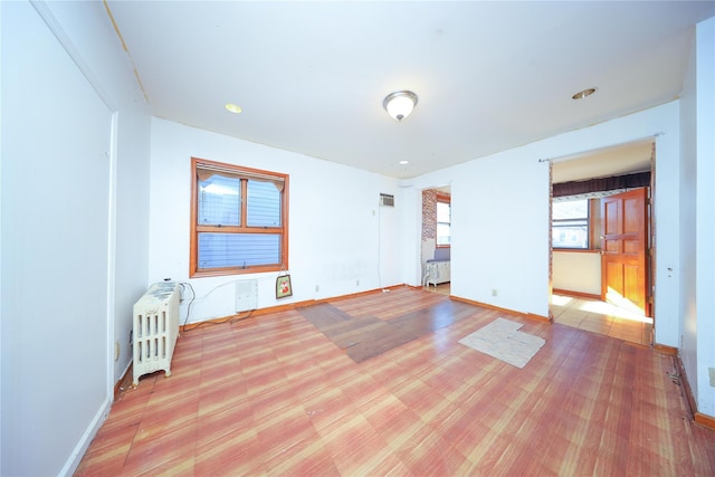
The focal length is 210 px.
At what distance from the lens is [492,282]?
3705 millimetres

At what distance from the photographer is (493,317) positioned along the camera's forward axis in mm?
3283

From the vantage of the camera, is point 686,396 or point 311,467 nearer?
point 311,467

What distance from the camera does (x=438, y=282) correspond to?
5281mm

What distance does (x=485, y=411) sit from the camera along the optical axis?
1.54 meters

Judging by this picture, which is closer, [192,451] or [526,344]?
[192,451]

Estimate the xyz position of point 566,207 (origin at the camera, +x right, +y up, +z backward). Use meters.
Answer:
(4.80, 0.72, -4.93)

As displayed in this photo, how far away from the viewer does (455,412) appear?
1.53m

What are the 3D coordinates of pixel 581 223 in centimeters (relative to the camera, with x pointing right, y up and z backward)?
(492, 32, -472)

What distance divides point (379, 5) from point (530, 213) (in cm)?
334

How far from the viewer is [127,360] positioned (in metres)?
1.99

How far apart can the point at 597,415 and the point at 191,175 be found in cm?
462

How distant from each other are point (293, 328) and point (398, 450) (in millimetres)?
1959

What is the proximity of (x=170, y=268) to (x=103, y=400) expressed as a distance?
5.22ft

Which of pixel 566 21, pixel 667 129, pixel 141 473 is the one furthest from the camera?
pixel 667 129

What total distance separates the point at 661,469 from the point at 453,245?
10.8 ft

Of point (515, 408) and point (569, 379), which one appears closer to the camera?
point (515, 408)

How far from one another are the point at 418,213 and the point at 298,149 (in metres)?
2.94

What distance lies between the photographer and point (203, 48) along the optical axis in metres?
1.67

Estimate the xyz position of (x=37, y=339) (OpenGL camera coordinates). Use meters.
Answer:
(-1.41, -0.44, -0.95)

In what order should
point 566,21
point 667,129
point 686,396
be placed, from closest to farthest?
point 566,21 → point 686,396 → point 667,129

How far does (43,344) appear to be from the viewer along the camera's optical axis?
98 cm

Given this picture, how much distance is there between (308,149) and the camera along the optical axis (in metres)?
3.52
